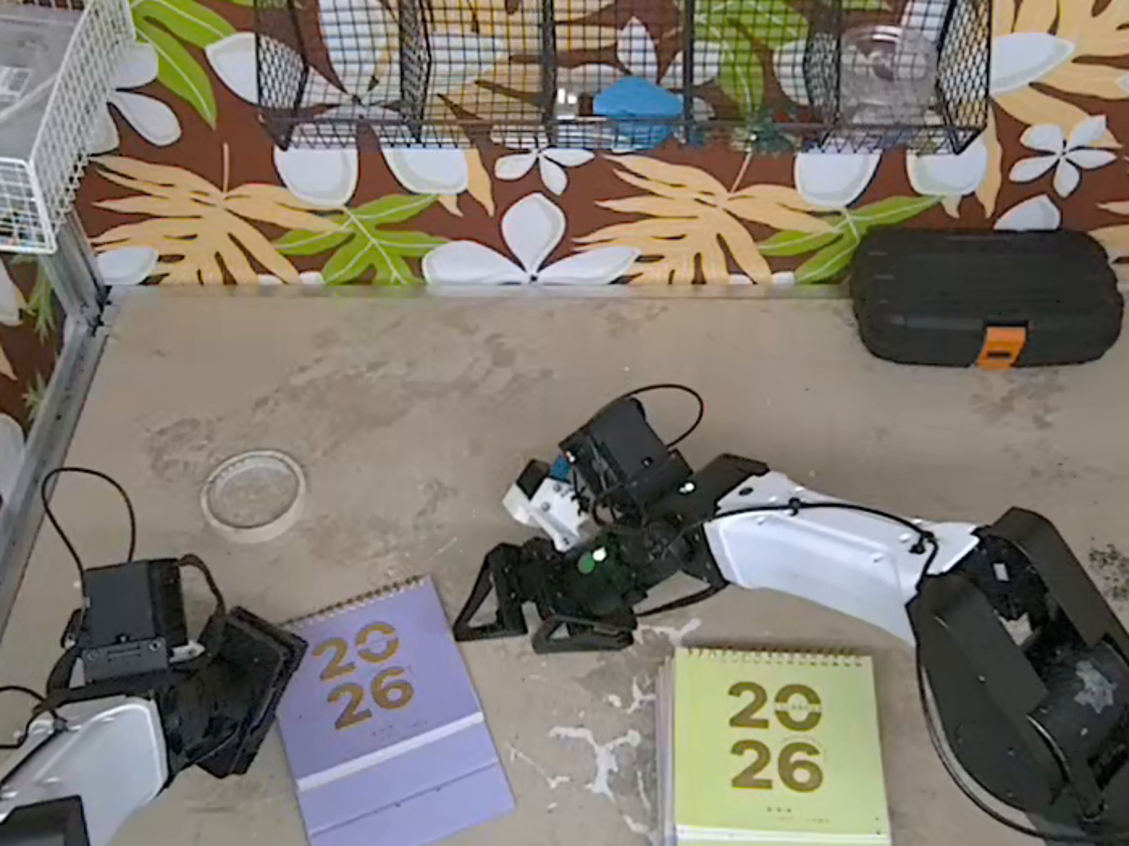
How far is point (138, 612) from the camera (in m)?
0.737
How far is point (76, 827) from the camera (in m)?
0.472
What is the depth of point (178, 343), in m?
1.206
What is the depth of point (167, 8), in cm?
101.5
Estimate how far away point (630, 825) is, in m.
0.888
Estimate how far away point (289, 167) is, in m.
1.164
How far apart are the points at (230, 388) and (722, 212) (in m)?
0.518
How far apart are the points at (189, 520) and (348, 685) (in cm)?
23.1
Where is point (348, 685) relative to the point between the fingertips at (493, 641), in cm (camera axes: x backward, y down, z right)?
-0.1, 3.5, -11.6
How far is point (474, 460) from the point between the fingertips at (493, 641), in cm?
21.5
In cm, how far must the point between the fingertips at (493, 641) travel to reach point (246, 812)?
22.4
